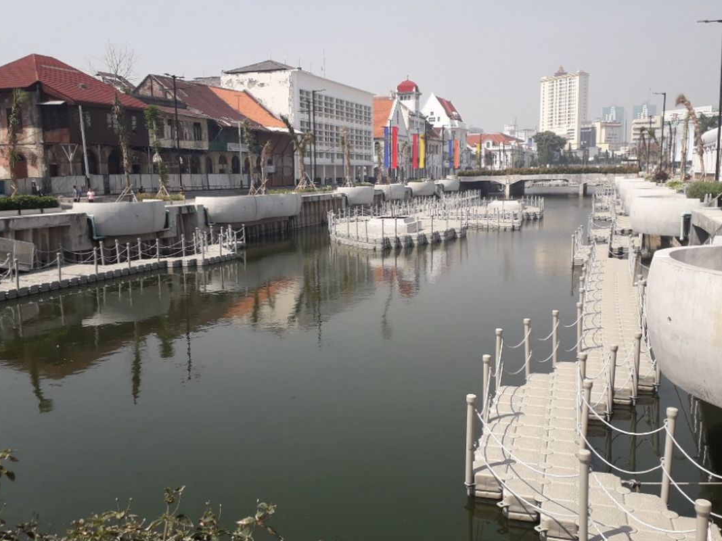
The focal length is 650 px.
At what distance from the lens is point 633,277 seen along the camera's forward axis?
101 ft

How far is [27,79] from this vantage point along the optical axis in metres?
49.8

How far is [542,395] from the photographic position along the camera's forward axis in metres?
15.8

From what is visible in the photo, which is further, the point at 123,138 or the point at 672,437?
the point at 123,138

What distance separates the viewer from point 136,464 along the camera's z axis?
47.6 feet

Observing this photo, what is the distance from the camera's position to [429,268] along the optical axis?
4157cm

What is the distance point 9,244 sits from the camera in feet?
105

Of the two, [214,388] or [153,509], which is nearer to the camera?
[153,509]

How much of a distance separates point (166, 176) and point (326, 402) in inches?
1440

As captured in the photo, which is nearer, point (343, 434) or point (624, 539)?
point (624, 539)

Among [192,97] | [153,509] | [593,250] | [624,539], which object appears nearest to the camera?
[624,539]

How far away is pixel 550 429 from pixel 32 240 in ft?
99.1

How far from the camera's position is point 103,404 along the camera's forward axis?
1820 centimetres

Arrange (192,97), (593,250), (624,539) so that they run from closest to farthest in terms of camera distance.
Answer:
1. (624,539)
2. (593,250)
3. (192,97)

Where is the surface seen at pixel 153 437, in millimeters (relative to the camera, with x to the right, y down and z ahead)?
(-5131, 4119, 15961)

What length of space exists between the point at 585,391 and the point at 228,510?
736 centimetres

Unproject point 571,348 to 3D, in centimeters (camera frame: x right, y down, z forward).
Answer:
(699, 260, 2176)

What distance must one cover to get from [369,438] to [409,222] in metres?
39.5

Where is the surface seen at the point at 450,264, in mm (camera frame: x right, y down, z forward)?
(5977, -427, 43381)

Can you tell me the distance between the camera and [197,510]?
12.6 metres

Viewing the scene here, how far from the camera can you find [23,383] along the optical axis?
19993mm

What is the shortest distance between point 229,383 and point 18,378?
6914mm

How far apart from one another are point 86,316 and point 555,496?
22.8 m
